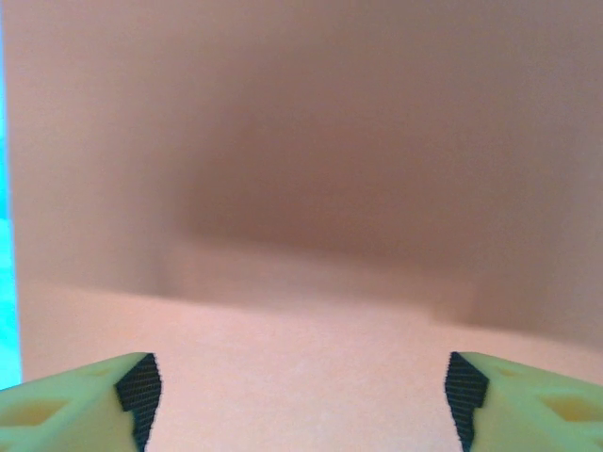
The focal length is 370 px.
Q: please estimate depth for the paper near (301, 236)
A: 104 millimetres
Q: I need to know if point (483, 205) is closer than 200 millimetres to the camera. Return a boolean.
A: True
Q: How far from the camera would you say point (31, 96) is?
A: 100 millimetres
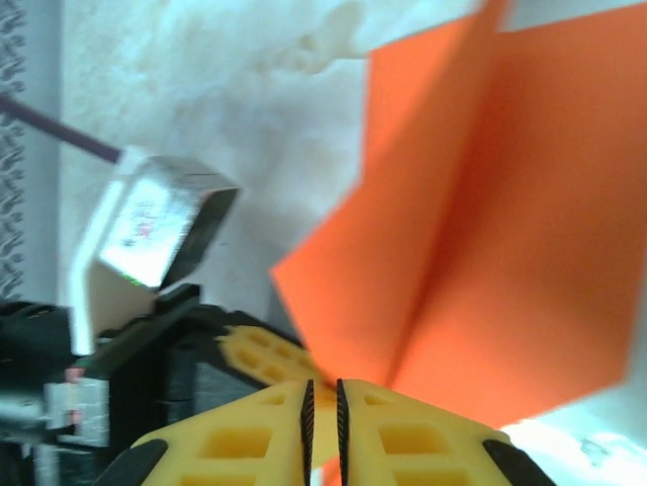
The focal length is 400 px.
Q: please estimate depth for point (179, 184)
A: 126 millimetres
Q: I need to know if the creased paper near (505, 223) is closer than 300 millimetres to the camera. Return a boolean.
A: True
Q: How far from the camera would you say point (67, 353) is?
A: 151 millimetres
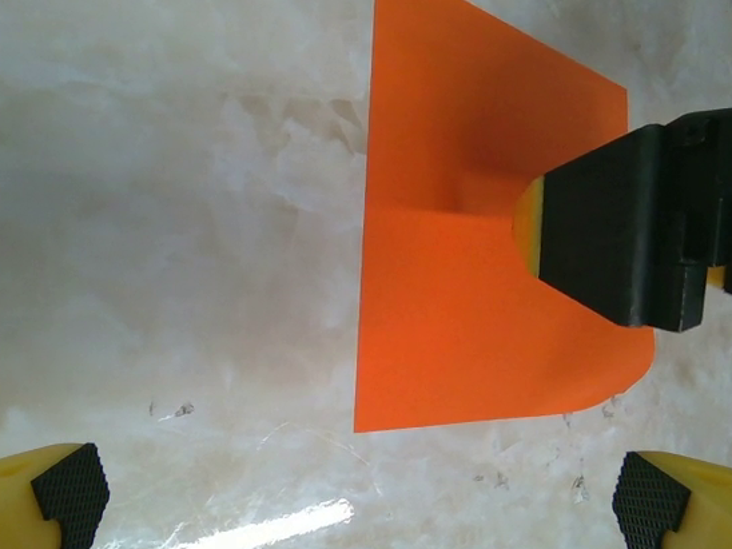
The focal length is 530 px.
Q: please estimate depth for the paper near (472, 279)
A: 236 millimetres
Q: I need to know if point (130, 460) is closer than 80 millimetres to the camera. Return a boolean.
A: False
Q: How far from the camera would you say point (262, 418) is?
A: 174 millimetres
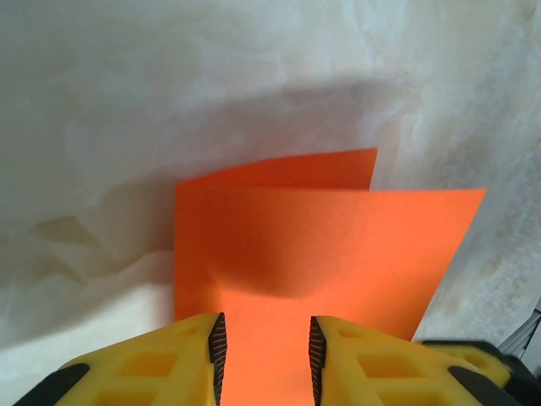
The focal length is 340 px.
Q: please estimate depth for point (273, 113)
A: 105 millimetres
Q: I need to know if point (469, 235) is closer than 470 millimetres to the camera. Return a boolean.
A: True
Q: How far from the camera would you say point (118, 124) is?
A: 80 millimetres
